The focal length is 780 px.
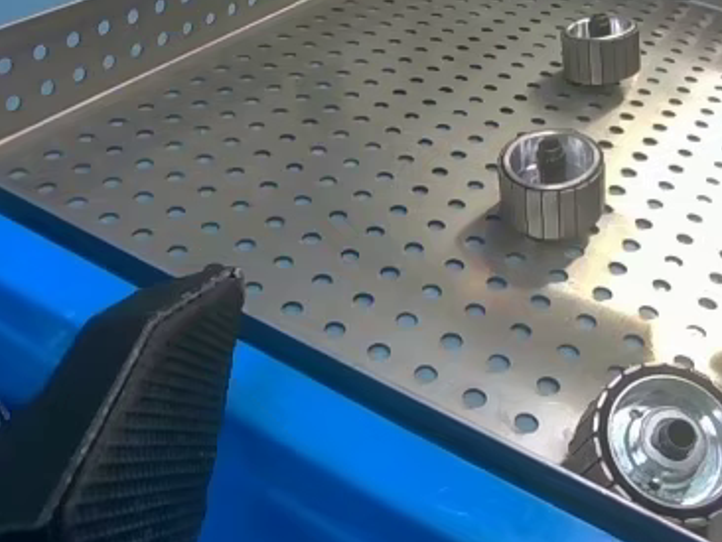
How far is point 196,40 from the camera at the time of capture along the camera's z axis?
35.4cm

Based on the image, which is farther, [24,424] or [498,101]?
[498,101]

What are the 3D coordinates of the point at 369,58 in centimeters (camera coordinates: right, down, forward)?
(0.4, -10.0, 35.8)

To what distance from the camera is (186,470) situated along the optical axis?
8.6 centimetres

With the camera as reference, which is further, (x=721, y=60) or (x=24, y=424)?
(x=721, y=60)

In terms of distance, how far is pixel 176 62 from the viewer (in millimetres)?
346

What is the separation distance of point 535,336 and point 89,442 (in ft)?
0.564

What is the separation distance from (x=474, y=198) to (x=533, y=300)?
0.179ft

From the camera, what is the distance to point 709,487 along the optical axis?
0.162 metres

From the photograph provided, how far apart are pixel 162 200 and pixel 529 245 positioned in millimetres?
125

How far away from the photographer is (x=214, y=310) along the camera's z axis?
3.75 inches

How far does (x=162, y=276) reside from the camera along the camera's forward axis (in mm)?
178

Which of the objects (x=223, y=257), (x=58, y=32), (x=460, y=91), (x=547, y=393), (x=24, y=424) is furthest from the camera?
(x=460, y=91)

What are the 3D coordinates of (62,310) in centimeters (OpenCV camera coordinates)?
(-5.4, 0.7, 14.5)

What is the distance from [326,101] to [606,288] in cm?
14.7

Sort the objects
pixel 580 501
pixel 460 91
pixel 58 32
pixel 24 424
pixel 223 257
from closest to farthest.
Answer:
pixel 24 424 → pixel 580 501 → pixel 223 257 → pixel 58 32 → pixel 460 91

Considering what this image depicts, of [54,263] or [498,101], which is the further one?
[498,101]

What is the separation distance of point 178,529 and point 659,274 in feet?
0.664

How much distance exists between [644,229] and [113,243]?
0.579 feet

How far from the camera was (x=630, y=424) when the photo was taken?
17.1cm

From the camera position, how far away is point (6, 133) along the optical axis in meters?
0.291

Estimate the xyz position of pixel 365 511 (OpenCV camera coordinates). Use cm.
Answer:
(0.1, 3.7, 12.0)

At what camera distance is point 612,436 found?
170 millimetres
